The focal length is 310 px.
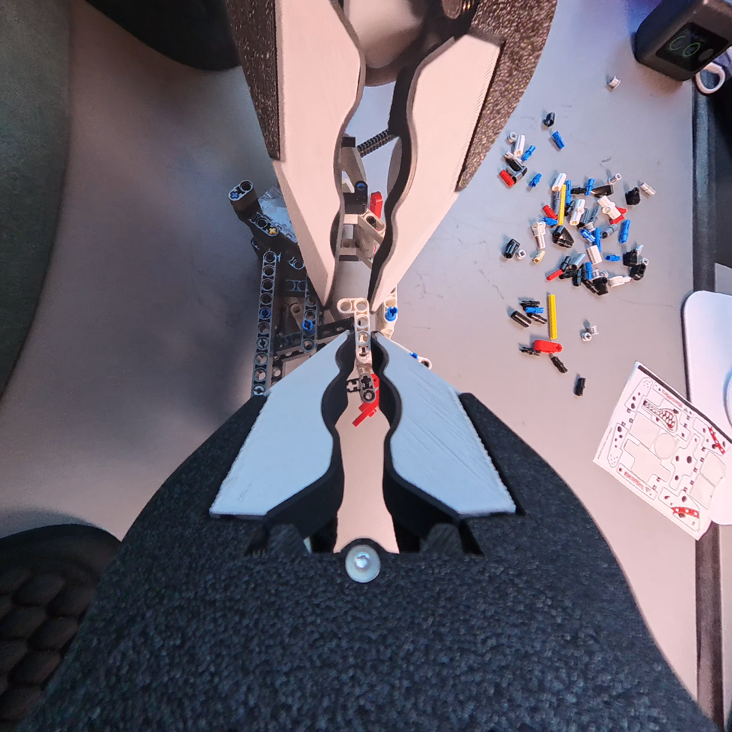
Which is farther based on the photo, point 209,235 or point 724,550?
point 724,550

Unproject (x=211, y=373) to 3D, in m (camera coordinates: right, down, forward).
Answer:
(-0.102, 0.005, 0.204)

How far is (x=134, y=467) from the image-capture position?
0.19m

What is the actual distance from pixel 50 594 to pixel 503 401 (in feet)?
0.99

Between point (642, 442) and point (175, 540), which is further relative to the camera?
point (642, 442)

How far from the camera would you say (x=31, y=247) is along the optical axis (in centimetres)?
17.4

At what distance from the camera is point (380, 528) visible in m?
0.22

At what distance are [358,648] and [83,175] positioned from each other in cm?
28.8

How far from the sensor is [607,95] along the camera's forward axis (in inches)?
12.45

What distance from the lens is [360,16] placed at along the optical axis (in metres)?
0.10

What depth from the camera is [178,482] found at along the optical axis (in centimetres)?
6.9

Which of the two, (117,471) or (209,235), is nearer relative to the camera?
(117,471)

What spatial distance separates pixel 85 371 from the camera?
0.19 metres

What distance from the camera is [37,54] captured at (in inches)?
6.80

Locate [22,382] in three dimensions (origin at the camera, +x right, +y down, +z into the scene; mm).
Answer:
(-200, 10, 179)

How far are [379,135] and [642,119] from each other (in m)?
0.30

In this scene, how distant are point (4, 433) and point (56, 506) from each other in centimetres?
5.0

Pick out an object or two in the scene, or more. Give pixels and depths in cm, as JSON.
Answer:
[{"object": "model", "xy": [285, 317], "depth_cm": 17.7}, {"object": "blue pin", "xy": [391, 313], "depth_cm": 16.0}]
